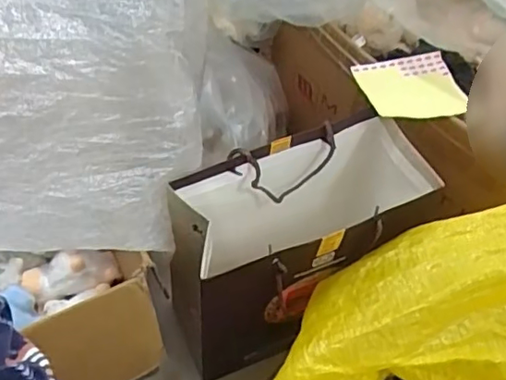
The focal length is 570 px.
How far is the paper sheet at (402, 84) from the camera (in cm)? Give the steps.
Edges: (351, 67), (466, 110)
True size: about 15.4 cm
Size in the image = sqrt((466 - 351)^2 + (110 - 67)^2) = 123 px
Depth = focal length * true size / size in the image = 570 * 15.4 / 123 = 71.4 cm
